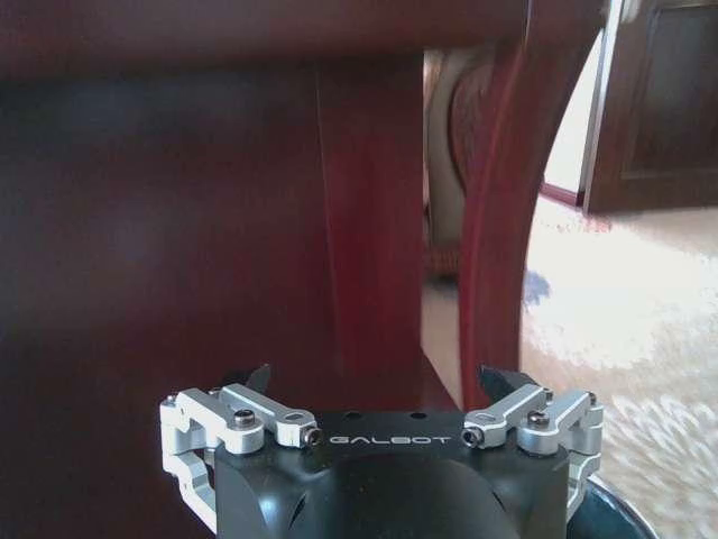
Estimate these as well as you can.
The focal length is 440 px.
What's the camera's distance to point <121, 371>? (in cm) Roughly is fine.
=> 82 centimeters from the camera.
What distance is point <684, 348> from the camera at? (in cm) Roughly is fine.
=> 104 centimeters or so.
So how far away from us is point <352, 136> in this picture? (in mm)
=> About 761 millimeters from the camera.
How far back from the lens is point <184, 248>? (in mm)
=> The camera is 778 millimeters from point <184, 248>.
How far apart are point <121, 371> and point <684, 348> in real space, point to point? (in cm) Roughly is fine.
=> Approximately 125 centimeters.
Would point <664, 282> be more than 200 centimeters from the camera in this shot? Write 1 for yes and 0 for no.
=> 0
